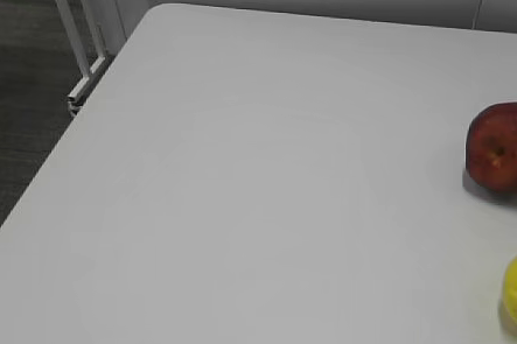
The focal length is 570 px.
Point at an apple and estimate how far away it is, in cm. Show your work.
Location: (511, 145)
Endpoints: (512, 103), (512, 194)
Span in the image = 194 - 103 = 91 px
Physical span ≈ 6.7 cm
Distance from the camera = focal length · physical span / span in the image = 570 · 6.7 / 91 = 42.0 cm
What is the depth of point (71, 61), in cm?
182.3
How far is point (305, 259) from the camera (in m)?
0.412
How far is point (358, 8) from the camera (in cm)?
63.9
